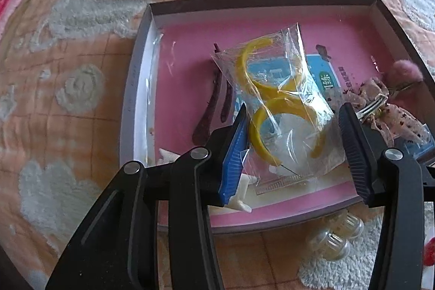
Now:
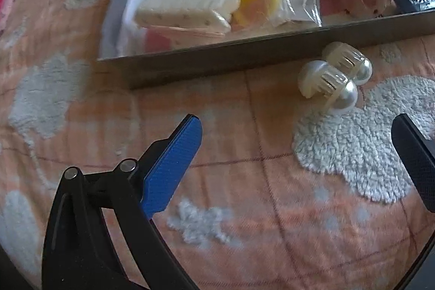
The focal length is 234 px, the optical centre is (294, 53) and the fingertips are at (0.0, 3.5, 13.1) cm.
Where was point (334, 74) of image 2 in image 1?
[334, 241]
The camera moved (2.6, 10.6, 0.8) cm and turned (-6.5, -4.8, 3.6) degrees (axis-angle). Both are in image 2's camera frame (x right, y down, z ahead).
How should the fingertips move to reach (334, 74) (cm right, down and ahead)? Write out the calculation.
In image 1: (334, 241)
Lens distortion: too large to triangulate
Depth by eye ~ 13.0 cm
Right of the camera = (x - centre x) * depth / focal length = (334 - 294) * 13.0 / 234 = 2.2 cm
Down from the camera = (y - centre y) * depth / focal length = (74 - 53) * 13.0 / 234 = 1.2 cm
Offset = (right, down, depth) - fingertips = (2.2, 1.2, 13.0) - (0.0, 3.5, 13.1) = (2.2, -2.3, -0.1) cm
Is that point where the fingertips would close? no
